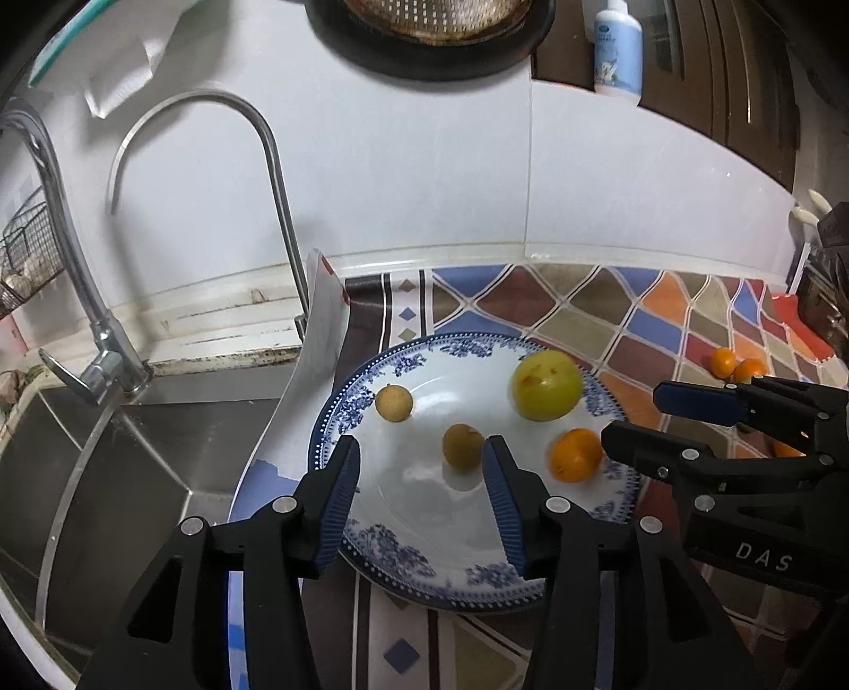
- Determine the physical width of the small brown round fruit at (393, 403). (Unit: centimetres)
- 2.6cm
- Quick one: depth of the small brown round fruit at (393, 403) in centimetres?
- 21.8cm
